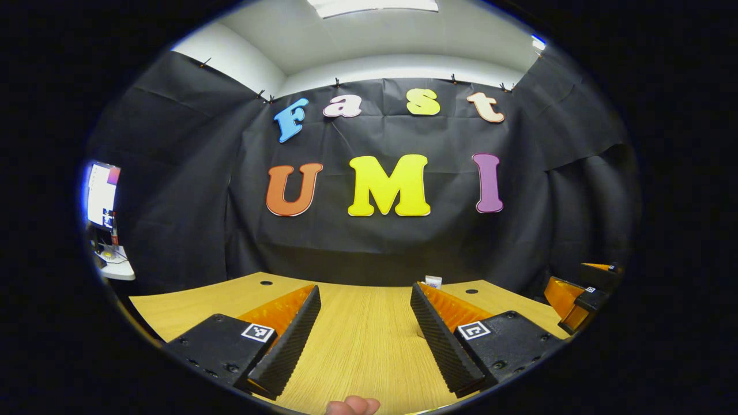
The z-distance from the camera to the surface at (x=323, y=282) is 65 cm.
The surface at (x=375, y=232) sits 64 cm from the camera.
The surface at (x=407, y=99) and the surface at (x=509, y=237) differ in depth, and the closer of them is the surface at (x=509, y=237).
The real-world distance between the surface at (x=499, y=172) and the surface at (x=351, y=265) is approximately 71 cm.
